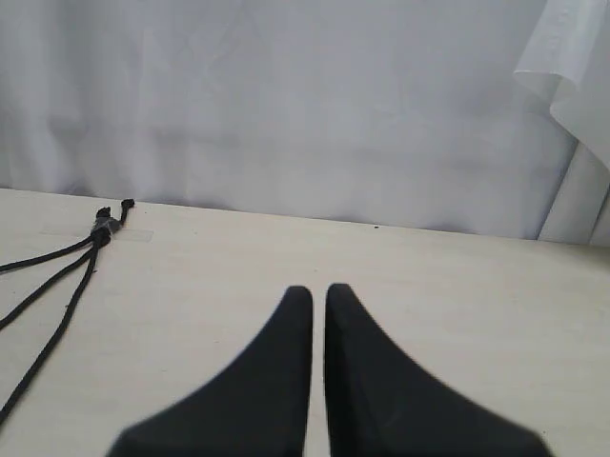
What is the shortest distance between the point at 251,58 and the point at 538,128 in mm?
434

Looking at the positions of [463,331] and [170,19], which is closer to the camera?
[463,331]

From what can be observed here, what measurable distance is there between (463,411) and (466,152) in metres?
0.70

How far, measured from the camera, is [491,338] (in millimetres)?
516

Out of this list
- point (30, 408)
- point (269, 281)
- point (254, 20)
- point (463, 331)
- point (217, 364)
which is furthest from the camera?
point (254, 20)

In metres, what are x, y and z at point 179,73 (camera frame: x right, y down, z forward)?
(-0.176, -0.195, 0.670)

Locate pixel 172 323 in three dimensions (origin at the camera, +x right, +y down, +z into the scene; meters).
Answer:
(-0.133, 0.114, 0.479)

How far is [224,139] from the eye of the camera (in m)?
0.71

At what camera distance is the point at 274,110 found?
691 millimetres

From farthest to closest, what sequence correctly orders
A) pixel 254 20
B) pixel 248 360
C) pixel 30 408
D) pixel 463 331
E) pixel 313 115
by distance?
pixel 313 115
pixel 254 20
pixel 463 331
pixel 30 408
pixel 248 360

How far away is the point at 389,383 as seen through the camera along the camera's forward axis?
0.07 m

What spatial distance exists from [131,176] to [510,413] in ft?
1.96

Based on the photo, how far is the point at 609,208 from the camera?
75.8cm

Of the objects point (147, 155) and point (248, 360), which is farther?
point (147, 155)

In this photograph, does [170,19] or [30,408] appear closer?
[30,408]

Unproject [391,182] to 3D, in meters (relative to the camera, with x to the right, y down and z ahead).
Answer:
(0.137, -0.045, 0.739)

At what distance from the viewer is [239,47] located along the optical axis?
2.150ft

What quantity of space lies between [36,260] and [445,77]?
0.58 meters

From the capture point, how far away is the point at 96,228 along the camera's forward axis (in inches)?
24.35

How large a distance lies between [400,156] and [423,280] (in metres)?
0.20

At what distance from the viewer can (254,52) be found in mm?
658

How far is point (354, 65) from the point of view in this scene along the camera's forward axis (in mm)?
664

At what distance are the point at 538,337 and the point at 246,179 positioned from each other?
0.45 meters
